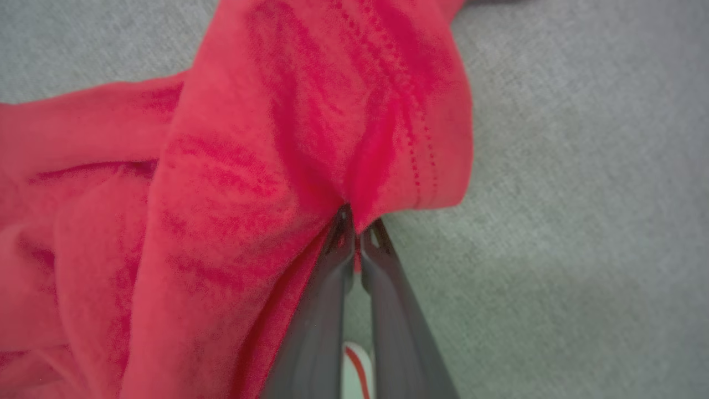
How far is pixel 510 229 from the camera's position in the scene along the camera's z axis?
0.10 metres

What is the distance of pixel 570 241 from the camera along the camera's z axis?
108mm

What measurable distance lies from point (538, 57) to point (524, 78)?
0.01 metres

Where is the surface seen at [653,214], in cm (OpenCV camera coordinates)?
(13.2, 0.8, 11.1)

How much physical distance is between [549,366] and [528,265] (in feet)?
0.16

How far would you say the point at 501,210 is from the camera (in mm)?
97

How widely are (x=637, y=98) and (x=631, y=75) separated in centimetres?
1.0

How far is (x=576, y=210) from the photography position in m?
0.11

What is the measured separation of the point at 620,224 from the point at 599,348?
5.7 cm

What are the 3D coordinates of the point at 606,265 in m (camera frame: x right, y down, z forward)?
(0.109, 0.030, 0.110)

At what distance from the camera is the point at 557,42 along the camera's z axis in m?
0.10

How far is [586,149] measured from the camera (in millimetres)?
105

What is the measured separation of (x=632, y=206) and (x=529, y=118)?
63 millimetres

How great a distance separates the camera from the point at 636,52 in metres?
0.11

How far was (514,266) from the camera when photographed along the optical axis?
10.5 cm

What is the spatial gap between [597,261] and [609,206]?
23 mm

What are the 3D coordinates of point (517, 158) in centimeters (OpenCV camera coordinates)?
(6.2, -1.4, 10.1)

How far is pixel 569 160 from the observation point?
10.5 centimetres
